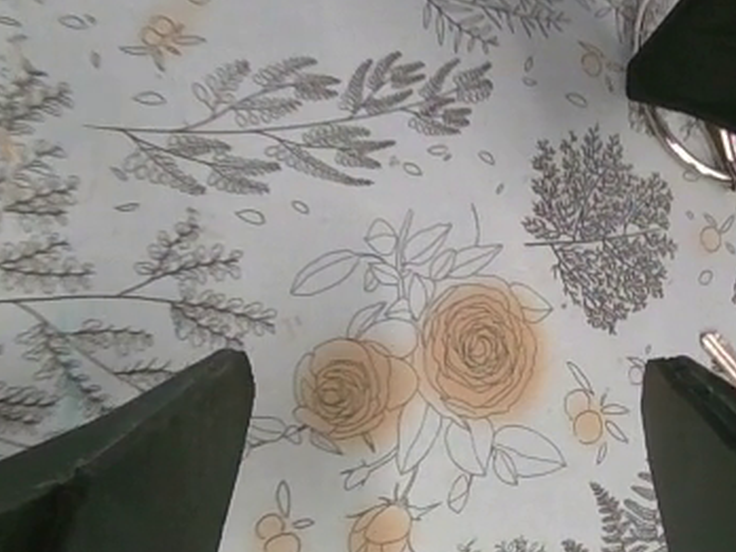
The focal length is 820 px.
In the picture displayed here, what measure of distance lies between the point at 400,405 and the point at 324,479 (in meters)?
0.028

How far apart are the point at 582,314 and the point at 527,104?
0.216ft

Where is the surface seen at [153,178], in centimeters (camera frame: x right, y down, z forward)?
(-5.1, -2.3, 20.3)

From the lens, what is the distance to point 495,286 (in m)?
0.235

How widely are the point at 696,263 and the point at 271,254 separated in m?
0.144

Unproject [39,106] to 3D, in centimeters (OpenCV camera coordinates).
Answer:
(-7.4, -3.8, 19.5)

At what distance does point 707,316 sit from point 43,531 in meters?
0.234

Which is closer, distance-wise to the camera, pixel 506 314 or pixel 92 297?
pixel 92 297

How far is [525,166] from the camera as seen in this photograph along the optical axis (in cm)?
24.3

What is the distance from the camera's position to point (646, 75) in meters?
0.247

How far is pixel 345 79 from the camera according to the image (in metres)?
0.224

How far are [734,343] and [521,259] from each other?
0.293ft

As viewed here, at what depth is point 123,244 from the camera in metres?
0.199

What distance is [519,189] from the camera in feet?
0.792

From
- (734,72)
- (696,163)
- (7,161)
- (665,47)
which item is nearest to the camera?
(7,161)

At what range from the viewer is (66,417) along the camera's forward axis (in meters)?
0.191

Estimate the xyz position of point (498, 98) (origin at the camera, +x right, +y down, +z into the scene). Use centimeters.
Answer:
(3.9, -5.3, 24.2)

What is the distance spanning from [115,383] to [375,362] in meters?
0.064

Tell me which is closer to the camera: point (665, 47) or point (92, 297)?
point (92, 297)

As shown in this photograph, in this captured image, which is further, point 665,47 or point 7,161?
point 665,47

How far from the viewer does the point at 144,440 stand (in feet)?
0.340

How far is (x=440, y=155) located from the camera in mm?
233

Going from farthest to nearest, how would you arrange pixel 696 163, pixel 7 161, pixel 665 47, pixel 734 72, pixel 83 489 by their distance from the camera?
pixel 696 163 → pixel 665 47 → pixel 734 72 → pixel 7 161 → pixel 83 489
